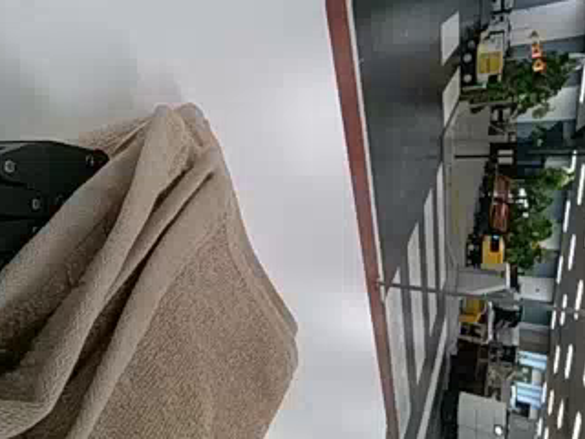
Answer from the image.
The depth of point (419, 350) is 4982 millimetres.
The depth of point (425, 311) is 5169 millimetres.
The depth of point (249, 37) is 293 millimetres.
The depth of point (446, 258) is 6275 millimetres.
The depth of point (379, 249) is 3468 millimetres.
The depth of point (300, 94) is 361 millimetres.
